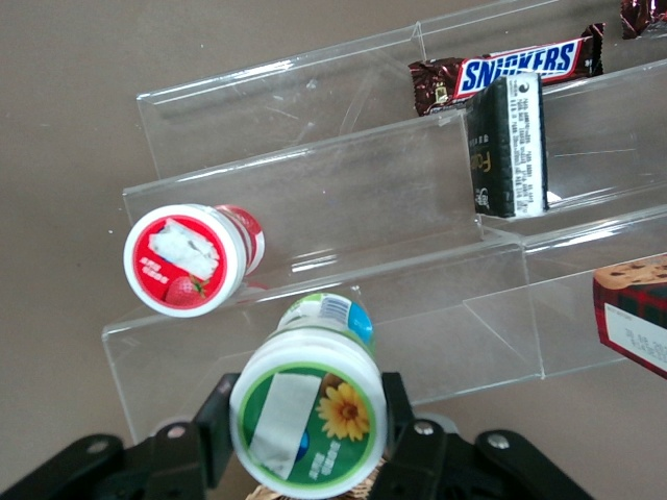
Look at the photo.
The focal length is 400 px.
Looking at this photo, what's the depth of point (632, 434) in m?
0.379 m
Find the distance between the green gum near (309, 421) and the camera. Give it in m.
0.129 m
Estimate depth: point (194, 143). Give it in m.
0.351 m
